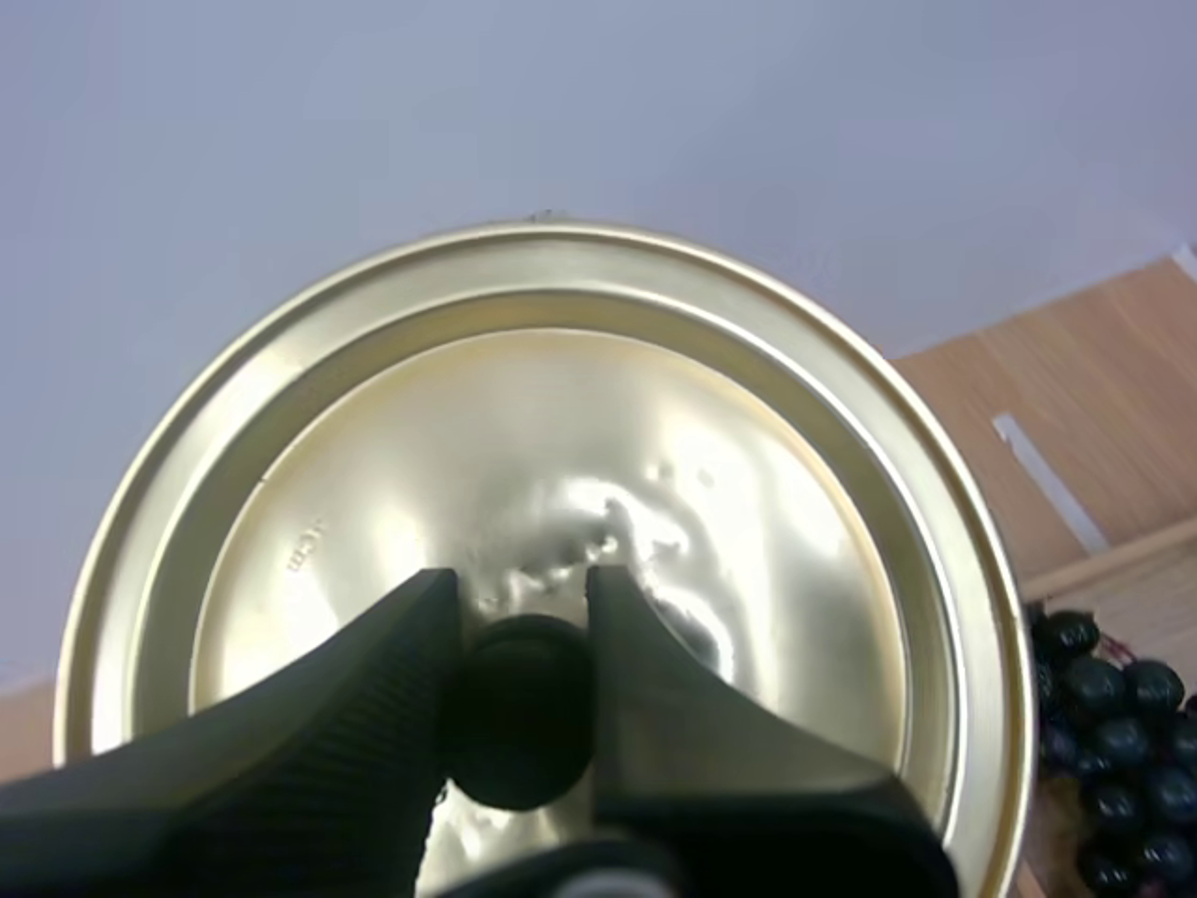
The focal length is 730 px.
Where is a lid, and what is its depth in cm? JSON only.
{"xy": [517, 406], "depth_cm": 15.3}
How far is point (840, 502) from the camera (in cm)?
14.7
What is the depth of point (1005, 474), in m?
0.396
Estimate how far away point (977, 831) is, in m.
0.130
